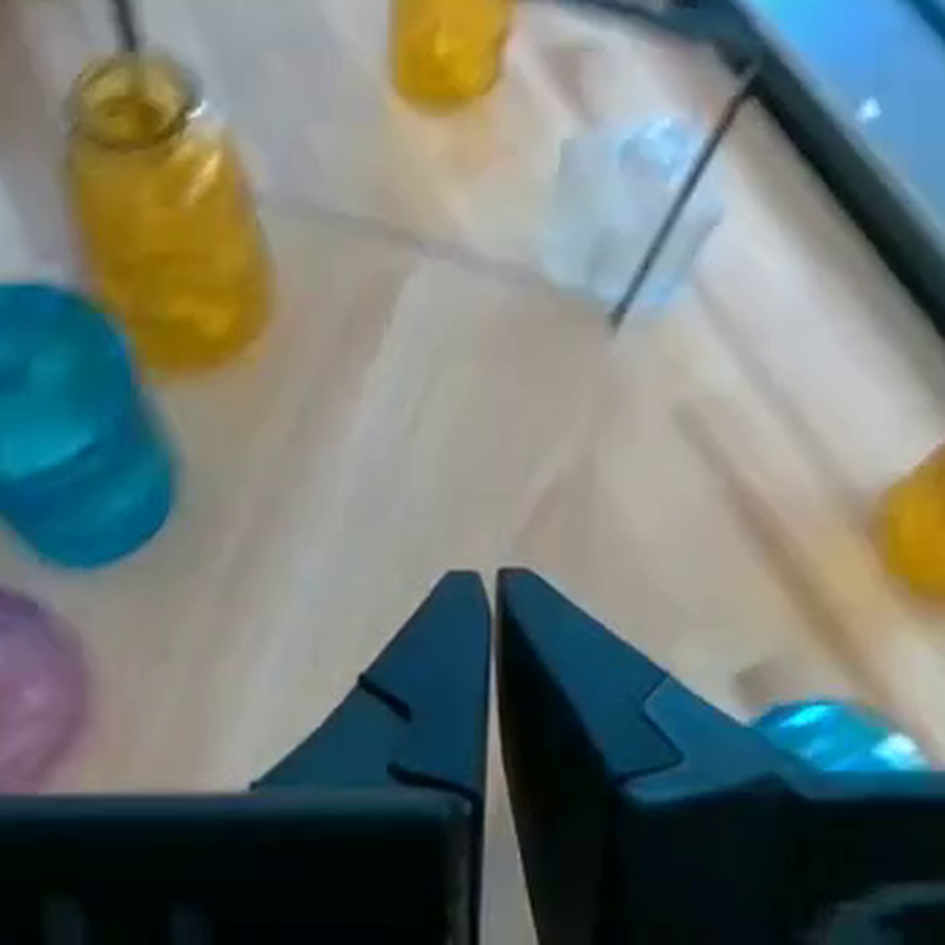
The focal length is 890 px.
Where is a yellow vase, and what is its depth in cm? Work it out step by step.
Position in the image: (164, 219)
Edges: (77, 236), (247, 187)
Apparent span = sqrt((247 - 77)**2 + (236 - 187)**2) = 177 px
Real span ~ 5.6 cm
Depth = focal length * real span / apparent span = 890 * 5.6 / 177 = 28.2 cm
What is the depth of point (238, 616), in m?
0.305
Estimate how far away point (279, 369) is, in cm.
34.2
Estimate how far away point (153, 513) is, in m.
0.301
